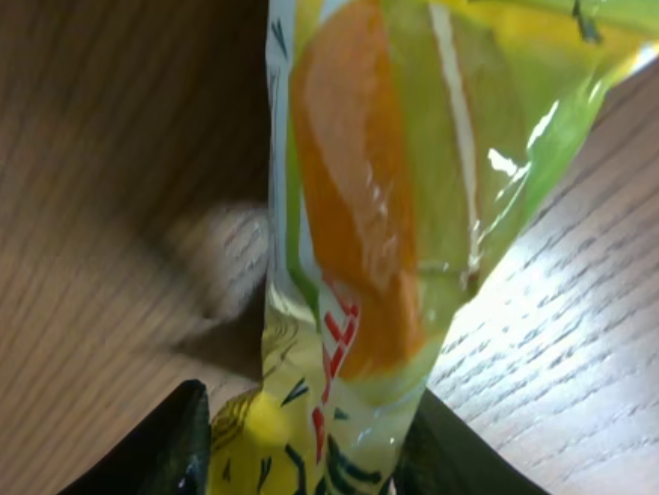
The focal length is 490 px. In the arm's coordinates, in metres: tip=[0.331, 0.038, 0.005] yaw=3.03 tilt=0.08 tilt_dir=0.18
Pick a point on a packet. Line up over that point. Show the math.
Packet: pixel (447, 67)
Spot straight below the gripper: (293, 416)
Error right in the image ≈ 0.019 m
Error up in the image ≈ 0.065 m
Image right, in the arm's axes = (cos(yaw), sin(yaw)) = (cos(3.03), sin(3.03)) = (-0.994, 0.111)
Image up, in the arm's axes = (-sin(yaw), cos(yaw)) = (-0.111, -0.994)
Move = error right × image right + error up × image up = 0.019 × (-0.994, 0.111) + 0.065 × (-0.111, -0.994) = (-0.026, -0.063) m
Target = tip + move = (0.331, 0.038) + (-0.026, -0.063) = (0.305, -0.025) m
Length of the move = √((-0.026)² + (-0.063)²) = 0.068 m
Lined up to begin with (within 0.02 m)? 0.068 ≥ 0.02, so no
